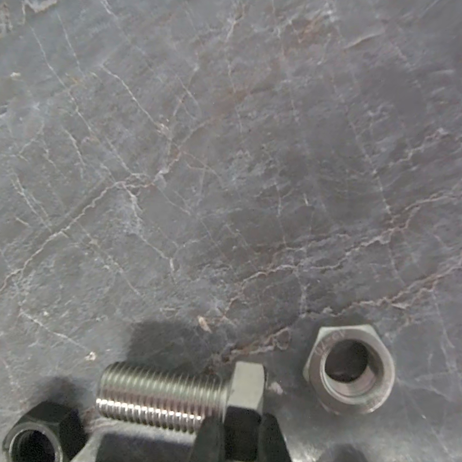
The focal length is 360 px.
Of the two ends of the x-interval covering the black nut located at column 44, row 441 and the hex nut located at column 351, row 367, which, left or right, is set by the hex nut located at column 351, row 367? right
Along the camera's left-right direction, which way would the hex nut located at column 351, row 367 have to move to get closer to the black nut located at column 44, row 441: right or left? left
